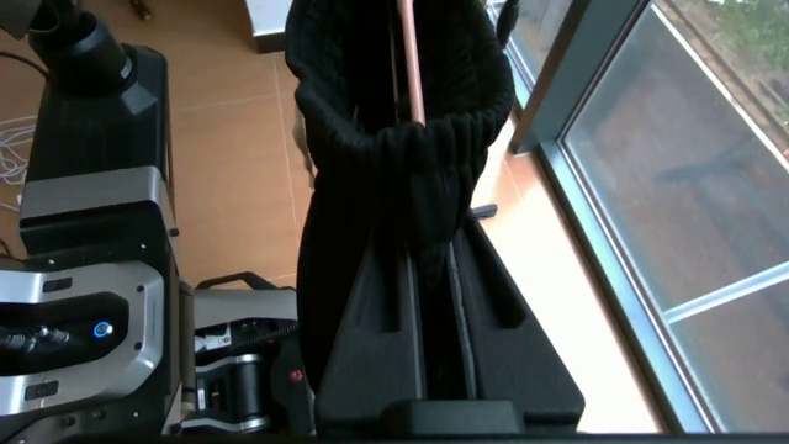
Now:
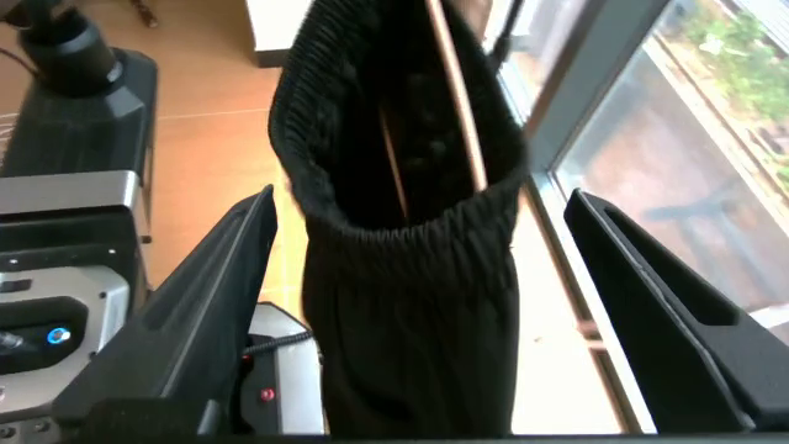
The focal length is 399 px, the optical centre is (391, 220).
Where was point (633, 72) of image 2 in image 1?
[638, 31]
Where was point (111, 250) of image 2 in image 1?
[142, 245]
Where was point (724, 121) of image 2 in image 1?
[736, 76]
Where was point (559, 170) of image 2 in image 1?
[568, 138]
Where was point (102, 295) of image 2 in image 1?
[140, 289]
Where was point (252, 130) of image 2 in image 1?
[259, 117]
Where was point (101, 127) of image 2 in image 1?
[120, 125]
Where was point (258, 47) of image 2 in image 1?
[256, 32]
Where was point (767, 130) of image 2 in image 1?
[779, 81]
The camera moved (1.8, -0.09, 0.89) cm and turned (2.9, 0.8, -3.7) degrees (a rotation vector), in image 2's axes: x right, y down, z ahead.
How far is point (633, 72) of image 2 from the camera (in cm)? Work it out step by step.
Match in image 1: (638, 31)
Lens distortion: small
Corrected for the turn = (638, 31) rotated by (-2.9, -0.8, 3.7) degrees = (636, 72)
Shift in x = 636 - 633 = 3 px, too small to triangulate
Depth ~ 115.5 cm
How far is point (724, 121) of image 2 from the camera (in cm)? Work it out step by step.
Match in image 1: (736, 76)
Lens distortion: small
Corrected for the turn = (736, 76) rotated by (-2.9, -0.8, 3.7) degrees = (729, 122)
Shift in x = 729 - 724 = 5 px, too small to triangulate
Depth ~ 93.4 cm
